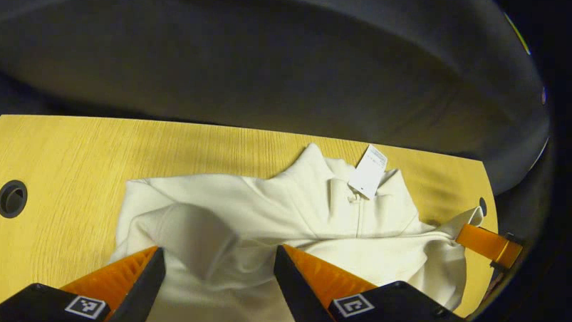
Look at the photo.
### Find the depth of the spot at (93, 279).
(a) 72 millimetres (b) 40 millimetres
a

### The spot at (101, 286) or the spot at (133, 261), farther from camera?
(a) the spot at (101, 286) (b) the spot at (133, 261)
b

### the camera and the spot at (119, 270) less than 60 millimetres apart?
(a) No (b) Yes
a

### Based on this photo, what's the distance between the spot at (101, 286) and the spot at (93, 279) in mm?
9 millimetres.

